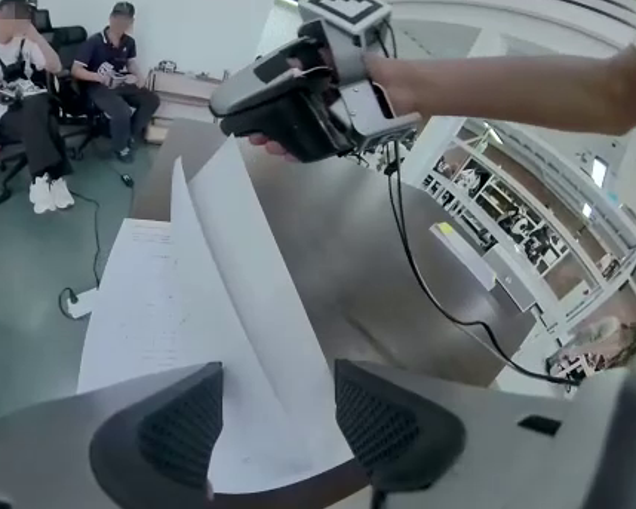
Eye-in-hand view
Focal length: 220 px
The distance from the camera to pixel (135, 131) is 136.4 cm.
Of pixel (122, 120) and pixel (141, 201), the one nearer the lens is pixel (141, 201).
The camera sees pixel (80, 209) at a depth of 91.8 cm.
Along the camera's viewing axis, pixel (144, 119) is 135.6 cm out.
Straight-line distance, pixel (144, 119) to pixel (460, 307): 231.8 cm.
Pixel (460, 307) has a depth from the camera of 46.4 cm.
